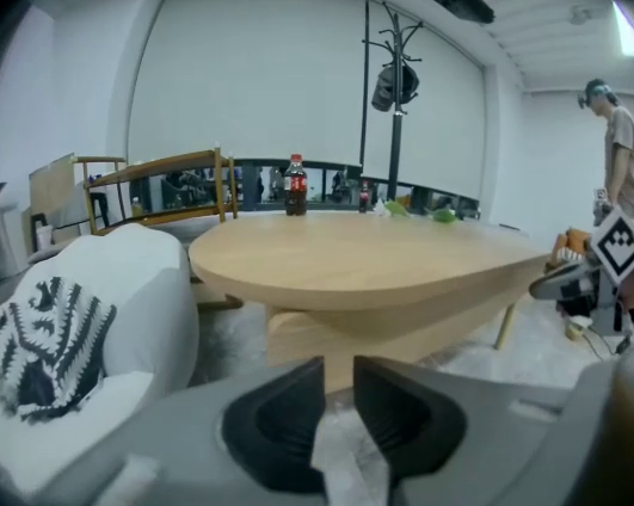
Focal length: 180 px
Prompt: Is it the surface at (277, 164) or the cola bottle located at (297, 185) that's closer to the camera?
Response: cola bottle located at (297, 185)

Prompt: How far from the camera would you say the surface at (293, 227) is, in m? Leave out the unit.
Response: 0.312

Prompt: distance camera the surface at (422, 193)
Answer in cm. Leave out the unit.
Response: 167.1

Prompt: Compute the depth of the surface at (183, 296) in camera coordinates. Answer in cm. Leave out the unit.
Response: 37.6

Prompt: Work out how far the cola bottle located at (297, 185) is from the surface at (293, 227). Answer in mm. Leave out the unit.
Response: 183

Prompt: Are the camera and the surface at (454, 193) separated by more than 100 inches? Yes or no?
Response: no

